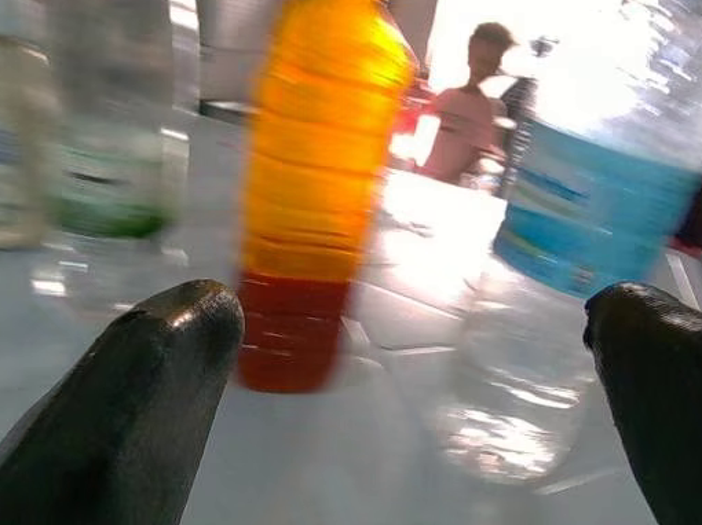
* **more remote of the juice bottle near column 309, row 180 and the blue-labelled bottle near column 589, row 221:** the juice bottle
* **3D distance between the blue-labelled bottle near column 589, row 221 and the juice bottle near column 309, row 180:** 4 inches
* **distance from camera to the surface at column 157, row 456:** 3 inches
